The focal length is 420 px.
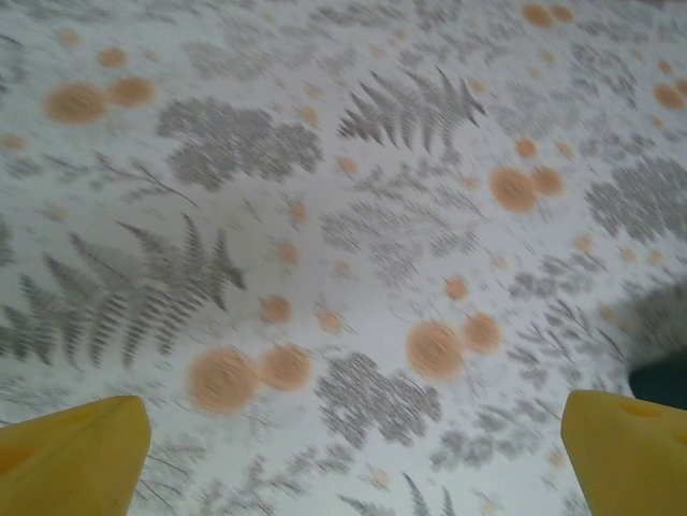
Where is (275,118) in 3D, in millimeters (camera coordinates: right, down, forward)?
(-61, -118, 351)

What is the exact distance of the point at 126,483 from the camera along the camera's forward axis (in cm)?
8.6

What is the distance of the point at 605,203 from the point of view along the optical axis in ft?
1.299

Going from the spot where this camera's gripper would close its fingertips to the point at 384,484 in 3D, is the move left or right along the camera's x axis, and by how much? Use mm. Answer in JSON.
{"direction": "right", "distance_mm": 22}

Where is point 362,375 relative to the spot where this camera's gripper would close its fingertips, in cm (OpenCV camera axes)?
(0.8, 4.4, 18.8)

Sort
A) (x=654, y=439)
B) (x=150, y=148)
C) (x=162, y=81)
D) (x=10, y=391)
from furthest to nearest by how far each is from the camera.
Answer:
(x=162, y=81)
(x=150, y=148)
(x=10, y=391)
(x=654, y=439)

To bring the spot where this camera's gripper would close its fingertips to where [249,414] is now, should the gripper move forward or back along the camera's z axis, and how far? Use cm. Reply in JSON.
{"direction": "forward", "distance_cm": 16.4}

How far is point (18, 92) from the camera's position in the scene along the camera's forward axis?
1.017ft

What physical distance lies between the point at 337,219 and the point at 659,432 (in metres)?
0.269

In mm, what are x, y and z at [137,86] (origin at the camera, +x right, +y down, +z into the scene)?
(-169, -139, 335)

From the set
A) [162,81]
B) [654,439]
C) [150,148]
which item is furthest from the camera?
[162,81]

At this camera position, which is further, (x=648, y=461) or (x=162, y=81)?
(x=162, y=81)

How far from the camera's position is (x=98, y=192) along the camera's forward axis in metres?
0.293

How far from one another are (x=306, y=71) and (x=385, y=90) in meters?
0.076

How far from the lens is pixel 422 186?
14.02 inches

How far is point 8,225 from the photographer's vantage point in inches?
10.67

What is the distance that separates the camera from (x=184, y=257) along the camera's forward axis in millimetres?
288

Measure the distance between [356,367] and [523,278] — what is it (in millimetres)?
160

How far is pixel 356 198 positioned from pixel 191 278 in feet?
0.460

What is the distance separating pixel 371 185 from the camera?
345mm

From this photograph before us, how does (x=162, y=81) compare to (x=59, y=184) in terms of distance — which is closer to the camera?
(x=59, y=184)

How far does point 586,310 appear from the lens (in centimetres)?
34.2

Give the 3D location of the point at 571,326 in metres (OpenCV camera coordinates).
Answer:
(0.180, 0.054, 0.333)

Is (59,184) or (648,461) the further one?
(59,184)

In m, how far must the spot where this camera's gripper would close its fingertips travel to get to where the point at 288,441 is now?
0.184

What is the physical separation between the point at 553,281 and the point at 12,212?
1.326 feet

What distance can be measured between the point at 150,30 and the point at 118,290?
0.238 metres
